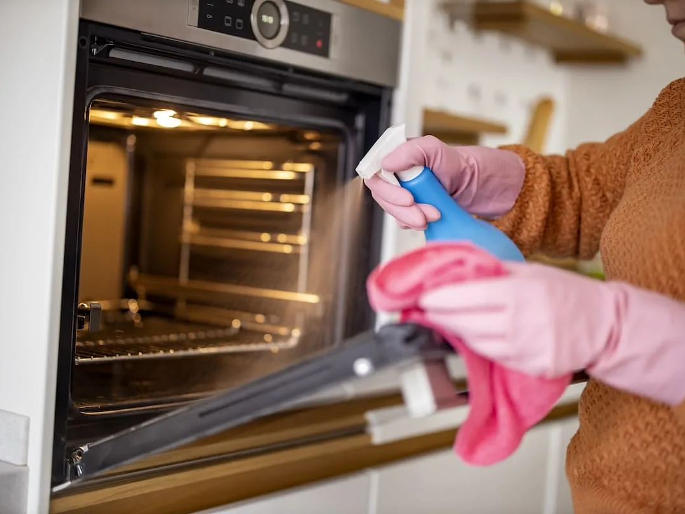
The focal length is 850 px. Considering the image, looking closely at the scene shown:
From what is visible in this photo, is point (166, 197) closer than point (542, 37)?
Yes

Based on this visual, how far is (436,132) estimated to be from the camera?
2.01m

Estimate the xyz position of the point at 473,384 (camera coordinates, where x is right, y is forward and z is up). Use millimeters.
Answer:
(104, 671, -101)

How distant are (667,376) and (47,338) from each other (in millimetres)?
611

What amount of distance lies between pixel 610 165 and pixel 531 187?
0.33 feet

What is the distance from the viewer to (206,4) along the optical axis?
3.40 ft

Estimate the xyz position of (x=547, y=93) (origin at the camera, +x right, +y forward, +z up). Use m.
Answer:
(0.57, 2.36, 0.46)

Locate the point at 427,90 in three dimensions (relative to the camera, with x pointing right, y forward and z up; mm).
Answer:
(200, 1985, 391)

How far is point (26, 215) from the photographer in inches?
36.1

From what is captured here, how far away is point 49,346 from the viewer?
90 cm

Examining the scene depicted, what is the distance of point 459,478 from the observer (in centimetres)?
146

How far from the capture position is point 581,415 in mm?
937

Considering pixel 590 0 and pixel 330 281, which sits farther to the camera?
pixel 590 0

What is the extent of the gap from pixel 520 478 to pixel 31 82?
3.91 feet

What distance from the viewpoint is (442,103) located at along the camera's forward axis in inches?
79.9

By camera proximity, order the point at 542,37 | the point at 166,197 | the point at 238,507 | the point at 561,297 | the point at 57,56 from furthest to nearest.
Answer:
1. the point at 542,37
2. the point at 166,197
3. the point at 238,507
4. the point at 57,56
5. the point at 561,297

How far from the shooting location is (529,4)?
6.15ft

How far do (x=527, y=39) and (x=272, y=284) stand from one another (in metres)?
1.09

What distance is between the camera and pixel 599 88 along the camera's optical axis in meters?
2.31

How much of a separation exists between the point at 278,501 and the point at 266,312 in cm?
42

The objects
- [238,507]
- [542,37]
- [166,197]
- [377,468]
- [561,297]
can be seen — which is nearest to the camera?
[561,297]

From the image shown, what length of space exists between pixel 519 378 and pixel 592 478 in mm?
254

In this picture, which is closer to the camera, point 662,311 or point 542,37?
point 662,311
